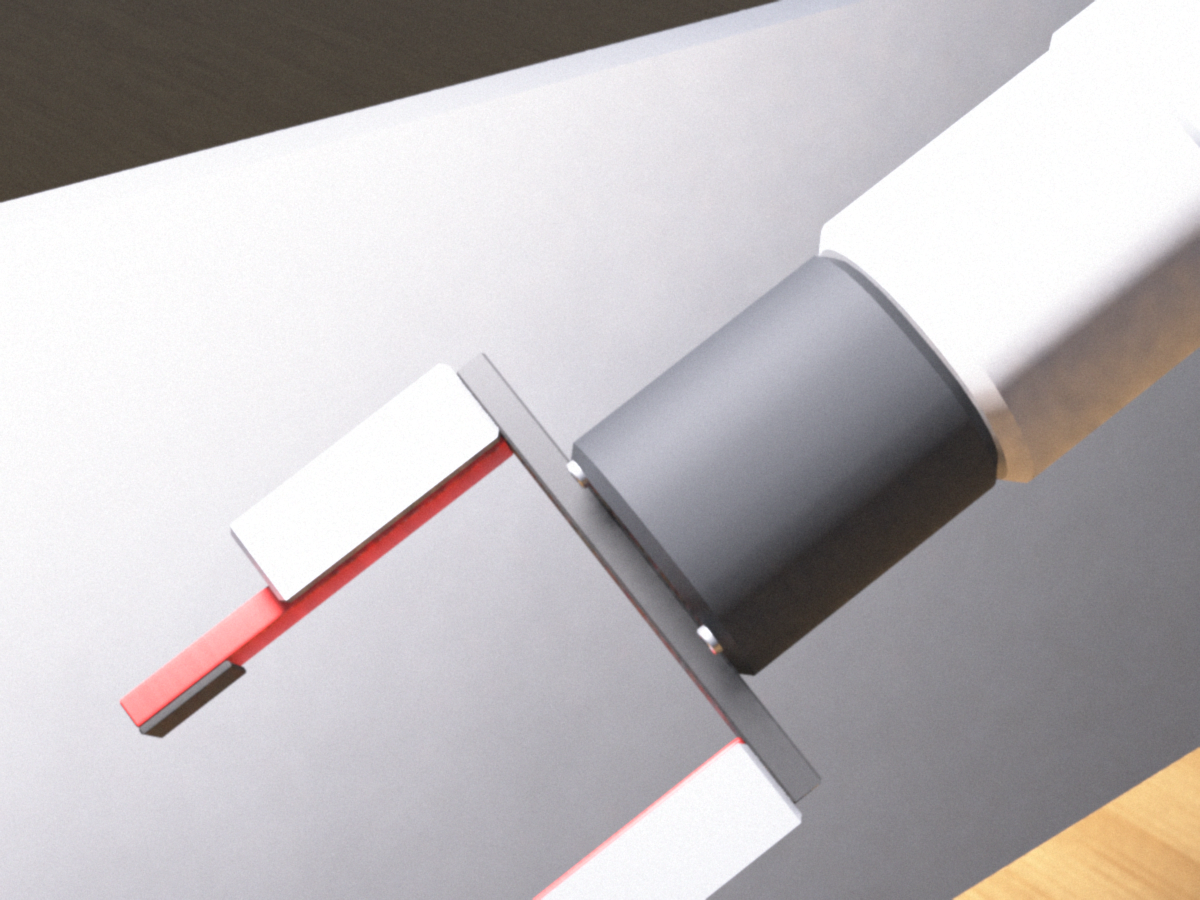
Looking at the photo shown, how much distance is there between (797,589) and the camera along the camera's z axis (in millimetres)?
336

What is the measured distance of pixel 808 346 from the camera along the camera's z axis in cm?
33.7

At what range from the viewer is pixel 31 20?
170.55 inches

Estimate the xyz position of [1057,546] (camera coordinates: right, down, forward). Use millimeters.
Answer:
(216, 45, 995)

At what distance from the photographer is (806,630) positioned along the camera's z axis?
0.347m

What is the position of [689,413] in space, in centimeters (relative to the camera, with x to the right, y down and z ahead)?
(1.4, -0.6, 33.8)

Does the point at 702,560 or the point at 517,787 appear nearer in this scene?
the point at 702,560

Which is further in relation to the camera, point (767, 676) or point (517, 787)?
point (767, 676)

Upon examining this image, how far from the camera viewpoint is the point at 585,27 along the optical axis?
423.9 centimetres

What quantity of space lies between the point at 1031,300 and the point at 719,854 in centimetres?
10.0

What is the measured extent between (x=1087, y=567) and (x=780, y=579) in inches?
28.20

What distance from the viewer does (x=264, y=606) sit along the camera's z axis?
1.155 feet

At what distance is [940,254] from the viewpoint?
1.095 ft

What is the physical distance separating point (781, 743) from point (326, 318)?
1.203ft

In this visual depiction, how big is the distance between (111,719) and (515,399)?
368 mm

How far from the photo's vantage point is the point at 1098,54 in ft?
1.140

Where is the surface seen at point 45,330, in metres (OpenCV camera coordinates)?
(-0.160, -0.035, 0.611)

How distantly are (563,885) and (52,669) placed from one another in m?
0.359

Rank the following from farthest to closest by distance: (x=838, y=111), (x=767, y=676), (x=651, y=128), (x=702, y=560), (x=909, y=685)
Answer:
(x=909, y=685), (x=767, y=676), (x=838, y=111), (x=651, y=128), (x=702, y=560)

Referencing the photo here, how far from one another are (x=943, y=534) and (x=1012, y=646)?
99mm

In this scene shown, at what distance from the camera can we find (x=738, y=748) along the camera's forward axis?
33.8cm

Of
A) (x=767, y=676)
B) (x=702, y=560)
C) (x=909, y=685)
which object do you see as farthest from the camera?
(x=909, y=685)

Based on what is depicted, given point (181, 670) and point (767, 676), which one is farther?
point (767, 676)
